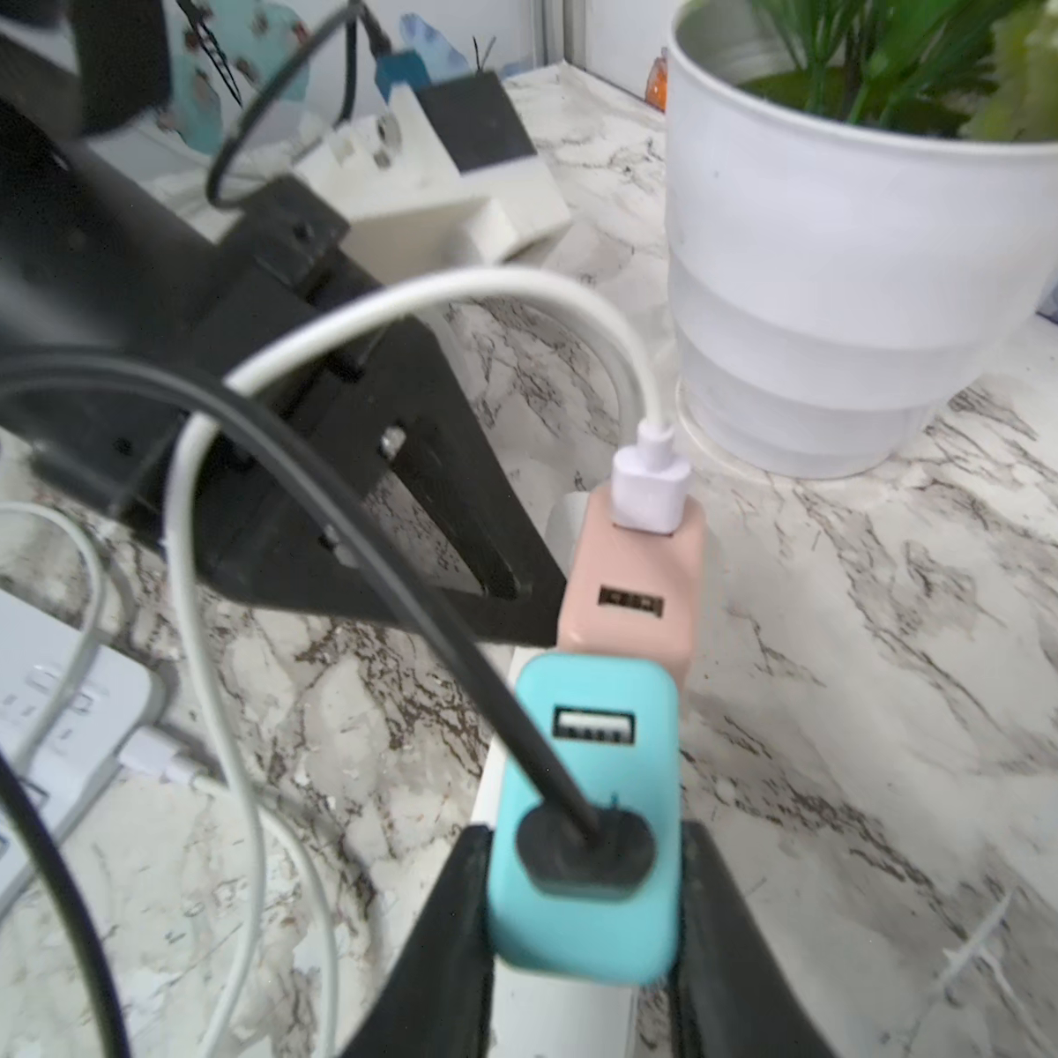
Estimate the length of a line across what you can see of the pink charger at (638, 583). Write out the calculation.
Physical size ≈ 2.6 cm
Edge pixels: (571, 569), (700, 597)
Size in the image = sqrt((700 - 571)^2 + (597 - 569)^2) = 132 px
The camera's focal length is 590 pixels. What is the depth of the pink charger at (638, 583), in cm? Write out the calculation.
Distance from the camera = focal length * physical size / size in the image = 590 * 2.6 / 132 = 11.6 cm
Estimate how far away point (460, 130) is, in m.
0.155
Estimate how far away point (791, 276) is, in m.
0.152
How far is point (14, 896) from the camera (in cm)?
14.9
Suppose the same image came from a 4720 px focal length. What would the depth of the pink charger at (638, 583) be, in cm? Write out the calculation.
Distance from the camera = focal length * physical size / size in the image = 4720 * 2.6 / 132 = 93.0 cm
